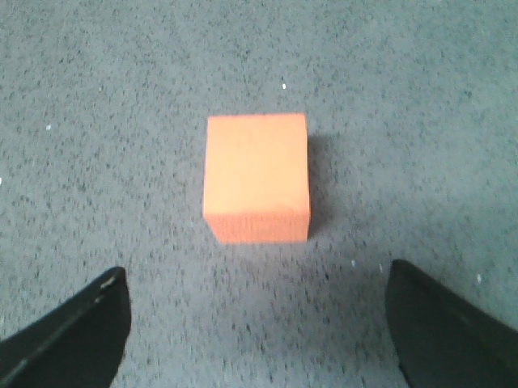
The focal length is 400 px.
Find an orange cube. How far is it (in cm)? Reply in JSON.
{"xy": [256, 190], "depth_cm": 22.4}
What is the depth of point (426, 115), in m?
0.303
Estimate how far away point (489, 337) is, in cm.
7.5
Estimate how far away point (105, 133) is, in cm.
31.7
